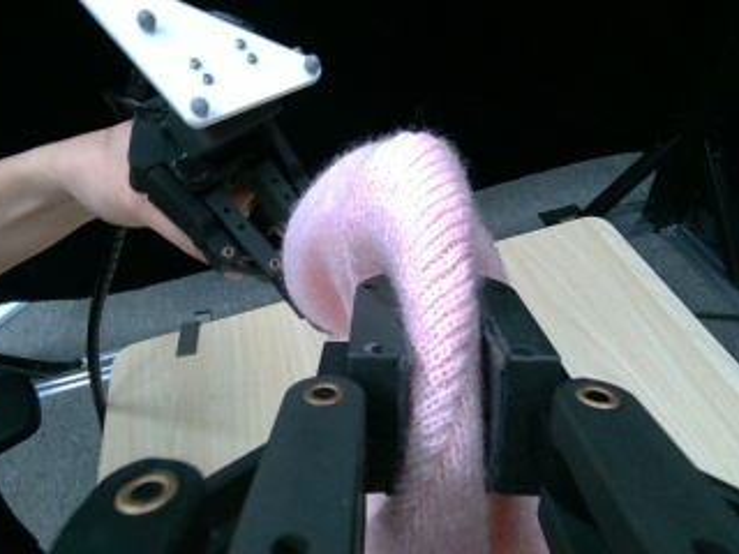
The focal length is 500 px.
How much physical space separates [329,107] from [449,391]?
1164 millimetres

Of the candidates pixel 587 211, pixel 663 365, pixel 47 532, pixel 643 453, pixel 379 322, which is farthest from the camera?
pixel 587 211

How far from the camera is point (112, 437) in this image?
1.624 ft

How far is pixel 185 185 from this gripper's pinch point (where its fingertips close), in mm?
148

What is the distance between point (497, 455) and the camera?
0.261 feet

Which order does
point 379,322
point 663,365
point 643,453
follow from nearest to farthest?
point 643,453 → point 379,322 → point 663,365

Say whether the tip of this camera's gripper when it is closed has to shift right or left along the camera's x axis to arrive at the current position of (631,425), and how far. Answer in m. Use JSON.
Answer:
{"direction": "right", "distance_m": 0.022}

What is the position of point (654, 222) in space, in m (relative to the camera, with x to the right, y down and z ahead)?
(0.860, -0.164, 1.488)

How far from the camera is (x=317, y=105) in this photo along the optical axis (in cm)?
115.5

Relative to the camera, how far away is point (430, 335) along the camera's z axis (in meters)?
0.082

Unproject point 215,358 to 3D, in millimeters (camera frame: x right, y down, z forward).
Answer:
(-165, 88, 544)

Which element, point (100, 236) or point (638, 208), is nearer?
point (100, 236)

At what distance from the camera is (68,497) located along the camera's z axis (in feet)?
3.775

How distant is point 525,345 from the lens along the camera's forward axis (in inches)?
3.08

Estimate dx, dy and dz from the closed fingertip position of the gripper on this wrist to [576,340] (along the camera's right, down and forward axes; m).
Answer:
(0.197, 0.058, 0.389)

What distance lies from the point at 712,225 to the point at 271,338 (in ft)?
4.546

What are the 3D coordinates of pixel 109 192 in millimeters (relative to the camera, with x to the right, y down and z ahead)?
(-131, -43, 255)

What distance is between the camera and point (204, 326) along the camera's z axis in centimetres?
57.8

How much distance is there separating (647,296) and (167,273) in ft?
3.941

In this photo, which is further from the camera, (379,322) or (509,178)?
(509,178)

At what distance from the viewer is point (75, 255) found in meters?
1.253

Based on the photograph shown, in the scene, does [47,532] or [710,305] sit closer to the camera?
[47,532]

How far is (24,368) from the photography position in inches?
52.12

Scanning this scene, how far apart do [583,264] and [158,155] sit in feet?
1.599

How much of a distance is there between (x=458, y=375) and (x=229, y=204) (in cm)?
17.2

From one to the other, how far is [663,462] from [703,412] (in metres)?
0.471

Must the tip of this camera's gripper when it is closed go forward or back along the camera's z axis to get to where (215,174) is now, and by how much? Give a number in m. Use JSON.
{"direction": "forward", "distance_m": 0.106}
